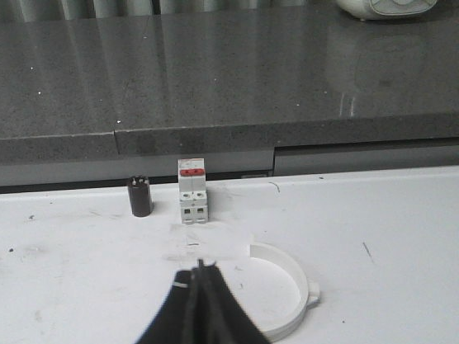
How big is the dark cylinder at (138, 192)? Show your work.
Real span ≈ 5.6 cm
Edge pixels: (137, 177), (142, 216)
Apparent span = √((142 − 137)² + (216 − 177)²) = 39 px
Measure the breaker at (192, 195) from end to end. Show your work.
Real span ≈ 8.3 cm
Edge pixels: (190, 159), (194, 222)
Apparent span = √((194 − 190)² + (222 − 159)²) = 63 px
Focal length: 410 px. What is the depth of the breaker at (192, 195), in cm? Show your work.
Depth = focal length × real span / apparent span = 410 × 8.3 / 63 = 54.0 cm
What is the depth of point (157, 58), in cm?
78.5
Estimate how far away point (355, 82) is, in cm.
64.5
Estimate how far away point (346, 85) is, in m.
0.635
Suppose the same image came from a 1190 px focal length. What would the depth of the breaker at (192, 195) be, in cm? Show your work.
Depth = focal length × real span / apparent span = 1190 × 8.3 / 63 = 156.8 cm
